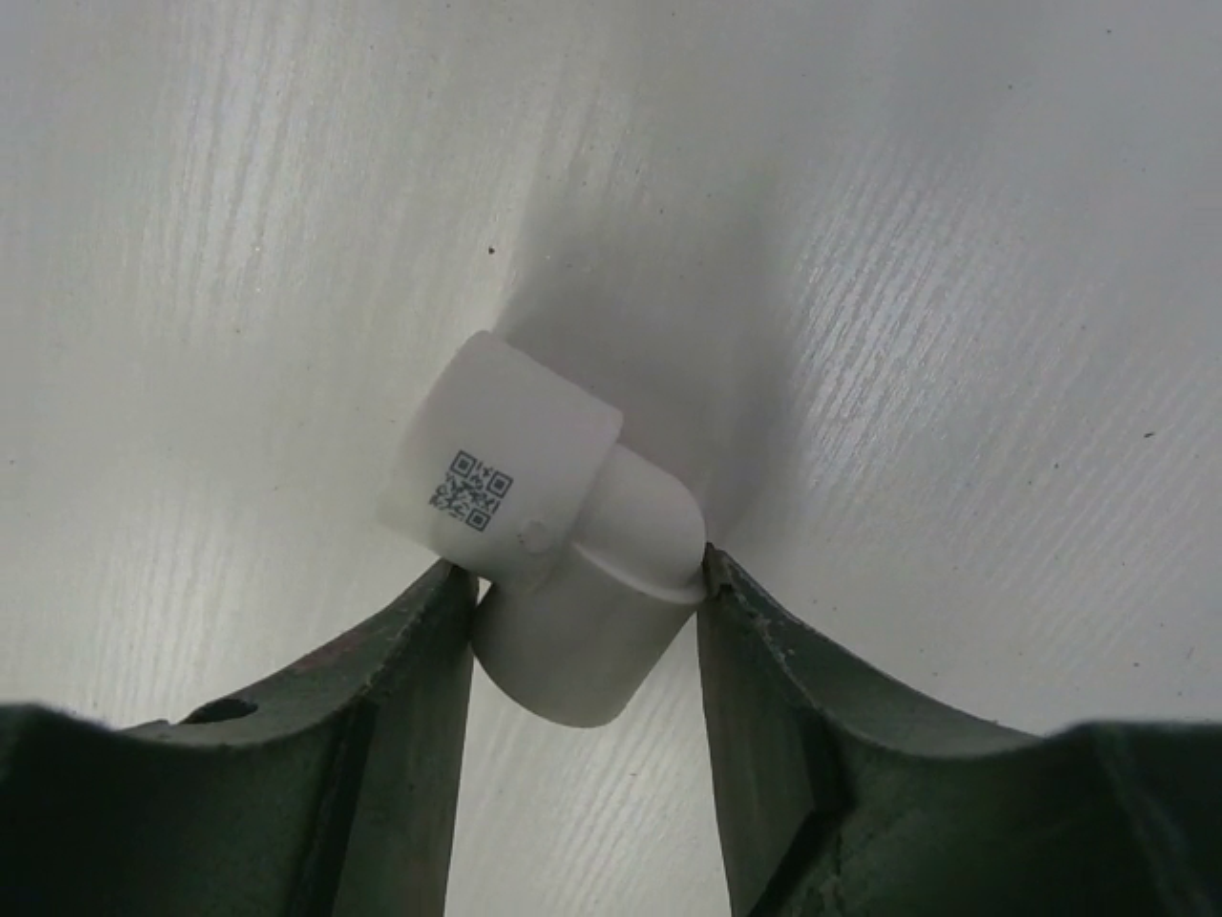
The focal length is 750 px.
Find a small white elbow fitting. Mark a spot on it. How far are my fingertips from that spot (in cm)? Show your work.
Where the fingertips would meet: pixel (592, 566), depth ~ 14.9 cm
Small white elbow fitting: pixel (516, 482), depth ~ 11.0 cm
Forward = object depth - fingertip depth = 11.0 - 14.9 = -3.9 cm
Right of the fingertips ~ -1.0 cm
Down from the fingertips ~ -1.8 cm
Total distance = sqrt(forward**2 + right**2 + down**2) = sqrt((-3.9)**2 + (-1.0)**2 + (-1.8)**2) = 4.4 cm
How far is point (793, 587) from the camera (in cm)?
15.6
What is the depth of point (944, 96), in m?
0.12
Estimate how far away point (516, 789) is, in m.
0.19
